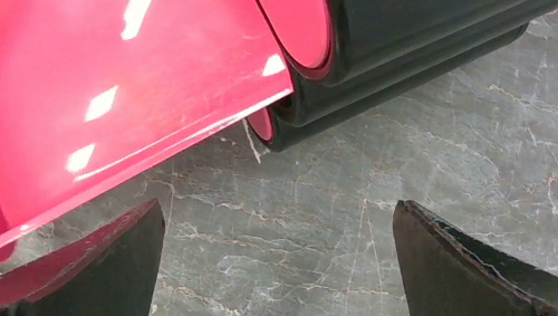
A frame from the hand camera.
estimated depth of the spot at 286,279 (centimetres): 30
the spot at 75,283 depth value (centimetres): 9
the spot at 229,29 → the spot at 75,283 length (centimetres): 19
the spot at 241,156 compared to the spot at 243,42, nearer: spot at 243,42
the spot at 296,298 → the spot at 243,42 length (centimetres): 16
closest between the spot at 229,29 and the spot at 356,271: spot at 229,29
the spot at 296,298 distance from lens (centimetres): 30
